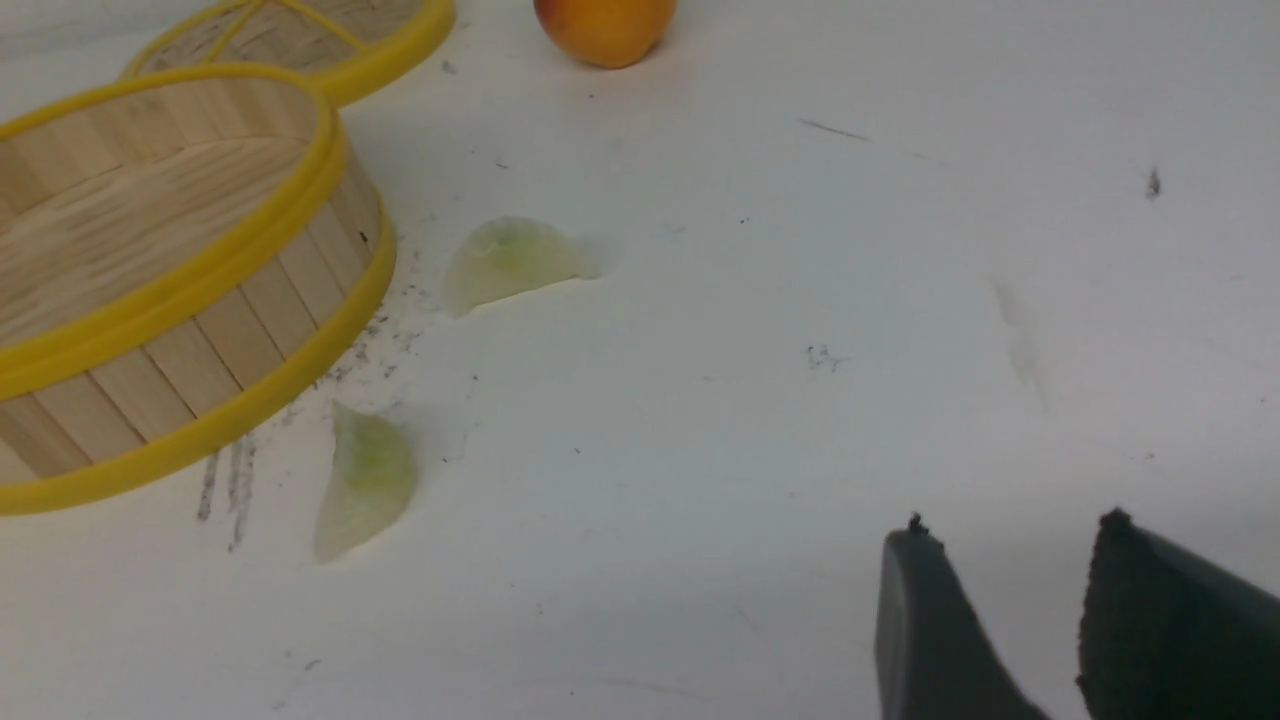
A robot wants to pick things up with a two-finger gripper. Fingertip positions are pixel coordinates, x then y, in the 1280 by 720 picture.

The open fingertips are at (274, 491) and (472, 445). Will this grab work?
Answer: Yes

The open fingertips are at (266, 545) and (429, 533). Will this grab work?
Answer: No

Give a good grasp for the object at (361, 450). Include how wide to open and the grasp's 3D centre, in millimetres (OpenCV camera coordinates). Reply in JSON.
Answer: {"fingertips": [[306, 483], [441, 453]], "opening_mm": 48, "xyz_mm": [-98, 32, 312]}

